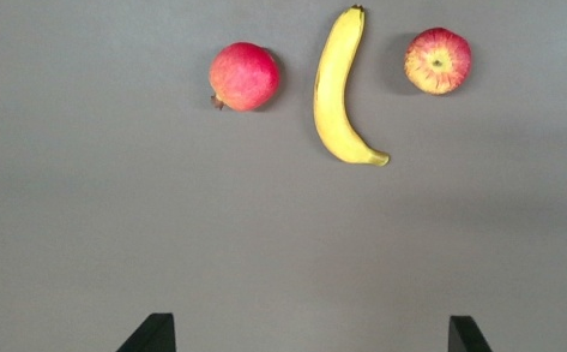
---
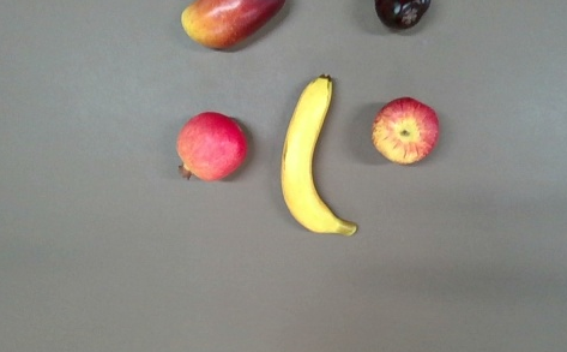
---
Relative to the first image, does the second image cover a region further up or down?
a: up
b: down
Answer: a
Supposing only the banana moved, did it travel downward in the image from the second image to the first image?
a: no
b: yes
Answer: a
